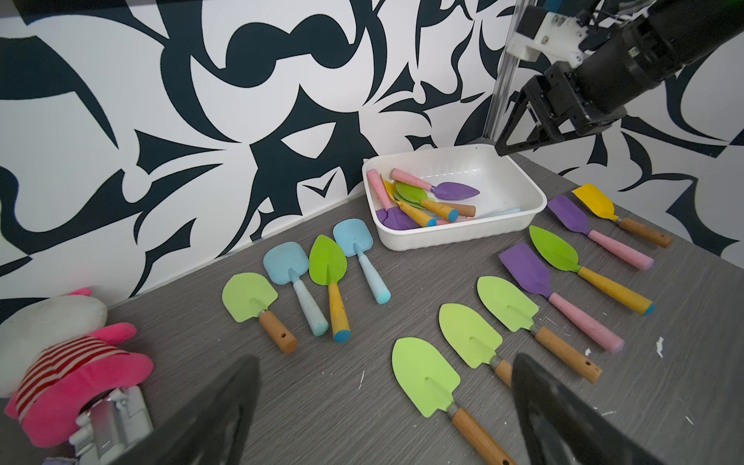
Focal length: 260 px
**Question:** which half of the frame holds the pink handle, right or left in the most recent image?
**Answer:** right

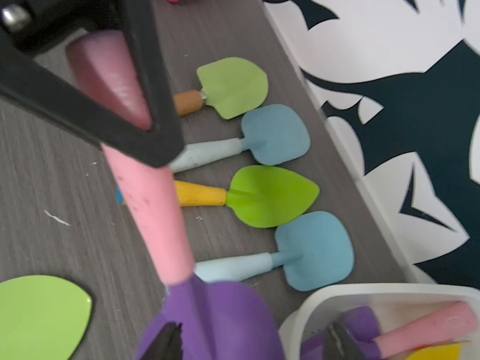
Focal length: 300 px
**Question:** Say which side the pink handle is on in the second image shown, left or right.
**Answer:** right

